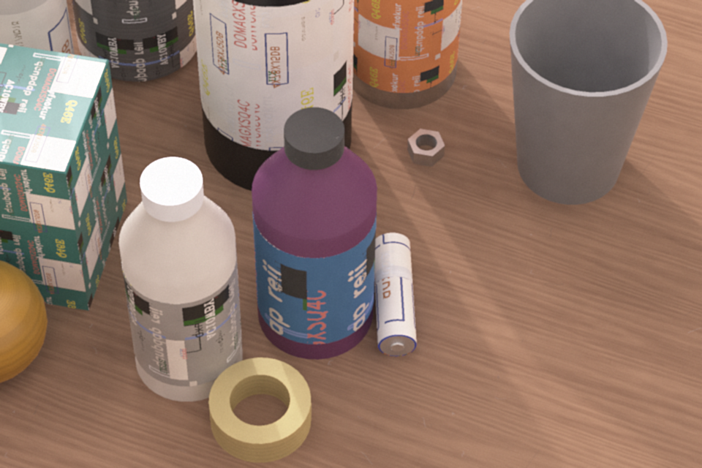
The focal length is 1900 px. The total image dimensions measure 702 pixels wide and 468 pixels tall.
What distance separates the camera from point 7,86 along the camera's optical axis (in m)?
0.995

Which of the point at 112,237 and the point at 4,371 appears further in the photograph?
the point at 112,237

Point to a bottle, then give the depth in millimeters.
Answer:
(180, 283), 936 millimeters

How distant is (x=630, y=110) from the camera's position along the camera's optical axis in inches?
40.77

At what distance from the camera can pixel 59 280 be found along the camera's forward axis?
1037 mm

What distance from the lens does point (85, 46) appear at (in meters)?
1.150

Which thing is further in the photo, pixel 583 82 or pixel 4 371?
pixel 583 82

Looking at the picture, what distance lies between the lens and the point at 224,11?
998 mm

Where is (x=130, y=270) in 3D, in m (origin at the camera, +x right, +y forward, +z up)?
(-0.110, 0.944, -0.018)

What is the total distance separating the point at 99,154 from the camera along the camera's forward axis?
102.2cm

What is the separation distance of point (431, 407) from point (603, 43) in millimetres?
237

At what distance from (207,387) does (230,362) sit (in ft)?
0.060

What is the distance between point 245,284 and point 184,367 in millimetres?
89

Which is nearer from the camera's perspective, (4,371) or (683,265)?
(4,371)

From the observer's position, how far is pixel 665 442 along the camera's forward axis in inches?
39.66

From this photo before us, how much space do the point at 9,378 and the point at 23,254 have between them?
6.8 centimetres

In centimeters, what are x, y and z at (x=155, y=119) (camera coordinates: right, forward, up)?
(-11.8, 114.2, 6.9)

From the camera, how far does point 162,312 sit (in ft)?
3.135

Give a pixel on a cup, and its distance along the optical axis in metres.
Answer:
[586, 57], 1.099 metres
